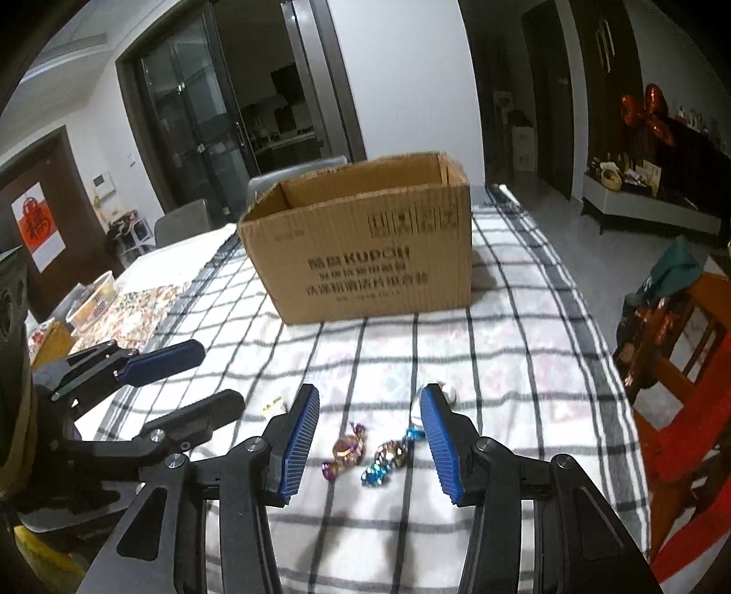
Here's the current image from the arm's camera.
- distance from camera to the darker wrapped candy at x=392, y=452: 200 mm
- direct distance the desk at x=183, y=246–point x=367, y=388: 880 mm
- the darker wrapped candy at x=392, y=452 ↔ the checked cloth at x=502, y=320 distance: 190 mm
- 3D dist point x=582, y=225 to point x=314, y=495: 2493 mm
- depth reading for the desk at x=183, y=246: 795 mm
